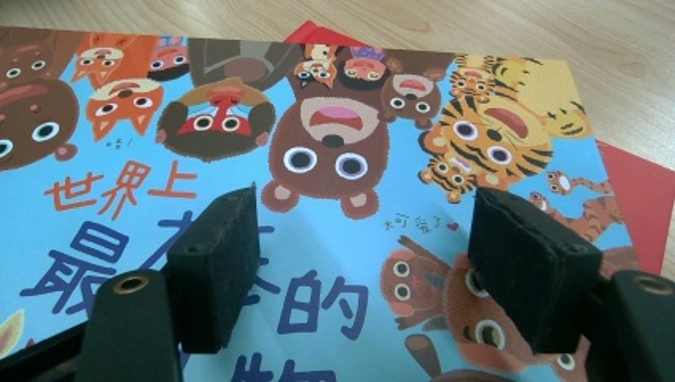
Of the red sheet @ 637,198 and the spot at 518,51, is the latter farther from the camera?
1: Yes
2: No
1
At what distance from the camera does the spot at 507,74 appear?
1: 15 cm
2: 8 cm
3: 4 cm
4: 28 cm
1
How long would a straight line from the red sheet @ 637,198 to the cover @ 335,144 be?
1: 17 cm
2: 11 cm
2
Find the distance between the cover @ 335,144 and the camera.
1: 6 cm
2: 13 cm
3: 25 cm
2
How distant is the spot at 225,109 from the spot at 258,53?
1: 15 cm
2: 3 cm
3: 7 cm
2
Relative to the camera, is the spot at 225,109 farther off than the spot at 93,19?
1: No
2: Yes
1
